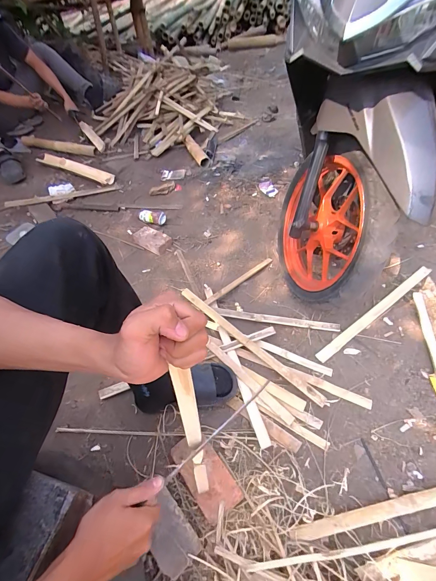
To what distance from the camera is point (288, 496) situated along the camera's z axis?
2.091 ft

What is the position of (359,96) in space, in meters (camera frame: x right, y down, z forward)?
(0.309, -0.424, 0.638)

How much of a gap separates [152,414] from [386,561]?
0.56 metres

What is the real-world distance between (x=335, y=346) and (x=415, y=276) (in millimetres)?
429

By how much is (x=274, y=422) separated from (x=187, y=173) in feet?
4.14

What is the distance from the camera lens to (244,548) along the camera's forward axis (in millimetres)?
580

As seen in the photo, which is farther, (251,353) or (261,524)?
(251,353)

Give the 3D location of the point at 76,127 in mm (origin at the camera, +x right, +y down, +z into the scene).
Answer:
(-1013, -1171, 2097)

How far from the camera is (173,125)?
186.9 centimetres

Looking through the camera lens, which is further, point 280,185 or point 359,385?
point 280,185

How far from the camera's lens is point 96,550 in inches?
13.75

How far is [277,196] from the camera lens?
1.36 m

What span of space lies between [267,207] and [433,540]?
1.15 meters

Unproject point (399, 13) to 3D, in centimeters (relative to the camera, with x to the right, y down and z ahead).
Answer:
(33.9, -51.8, 54.7)

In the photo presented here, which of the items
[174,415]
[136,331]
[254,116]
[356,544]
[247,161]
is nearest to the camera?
[136,331]

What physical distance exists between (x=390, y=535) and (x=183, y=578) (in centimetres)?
41.2

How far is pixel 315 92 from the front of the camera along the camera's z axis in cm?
73.8

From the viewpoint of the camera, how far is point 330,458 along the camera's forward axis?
679mm

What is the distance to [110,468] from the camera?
698 mm

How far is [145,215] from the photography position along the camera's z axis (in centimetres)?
128.2

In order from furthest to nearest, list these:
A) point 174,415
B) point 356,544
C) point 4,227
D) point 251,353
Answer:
point 4,227 > point 251,353 > point 174,415 > point 356,544

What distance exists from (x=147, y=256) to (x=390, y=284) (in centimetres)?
90.6

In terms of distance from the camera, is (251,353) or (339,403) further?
(251,353)
